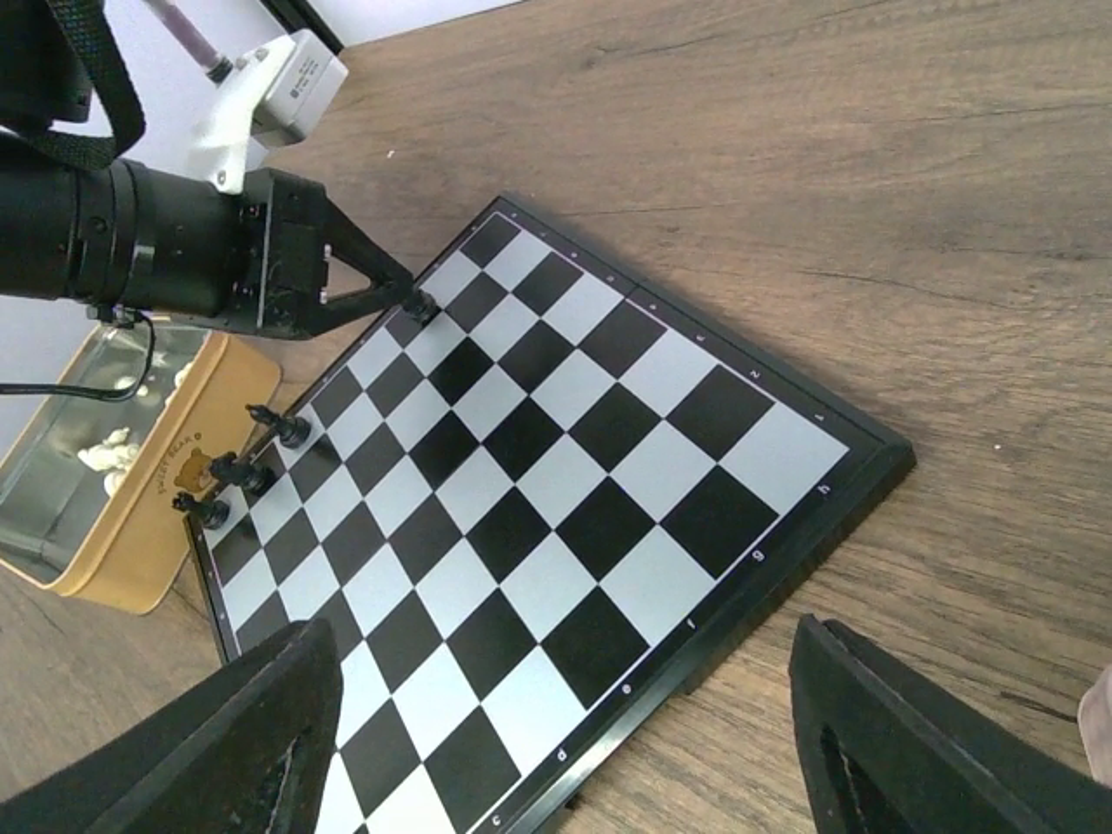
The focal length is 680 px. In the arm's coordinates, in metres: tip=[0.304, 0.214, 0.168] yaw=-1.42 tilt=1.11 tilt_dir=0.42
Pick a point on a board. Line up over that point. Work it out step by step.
Board: at (553, 490)
Going straight down, the gripper lands at: (798, 781)
Error right in the image: about -0.075 m
Error up in the image: about 0.111 m
Image right, in the arm's axes = (cos(yaw), sin(yaw)) = (cos(-1.42), sin(-1.42)) = (0.150, -0.989)
Image up, in the arm's axes = (-sin(yaw), cos(yaw)) = (0.989, 0.150)
Move = error right * image right + error up * image up = -0.075 * (0.150, -0.989) + 0.111 * (0.989, 0.150) = (0.099, 0.091) m
New position = tip + move = (0.304, 0.214) + (0.099, 0.091) = (0.403, 0.305) m
Length of the move = sqrt(0.099^2 + 0.091^2) = 0.134 m
Lined up before the move (within 0.02 m)? 0.134 >= 0.02, so no
